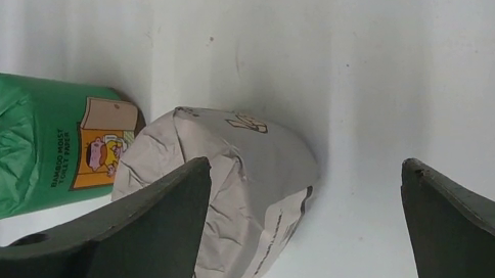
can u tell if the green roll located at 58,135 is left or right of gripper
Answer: Left.
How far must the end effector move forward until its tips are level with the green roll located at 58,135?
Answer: 9.0 centimeters.
